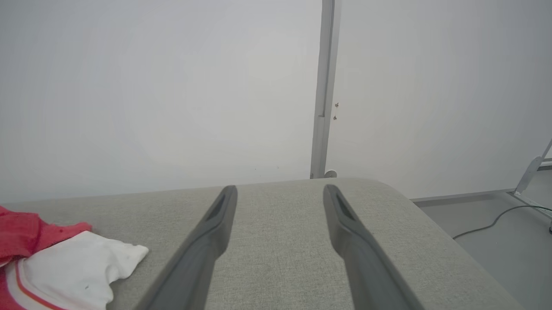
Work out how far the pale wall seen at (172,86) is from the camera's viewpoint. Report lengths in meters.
About 0.478m from the camera.

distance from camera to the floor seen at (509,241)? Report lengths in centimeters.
Close to 67.4cm.

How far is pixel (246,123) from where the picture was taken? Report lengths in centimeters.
I'd say 54.7cm.

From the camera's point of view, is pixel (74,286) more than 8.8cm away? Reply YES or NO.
YES.

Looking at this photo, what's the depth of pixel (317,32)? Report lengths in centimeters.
Estimated at 48.8cm.

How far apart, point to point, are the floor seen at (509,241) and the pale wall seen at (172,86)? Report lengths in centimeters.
It comes to 114.4cm.

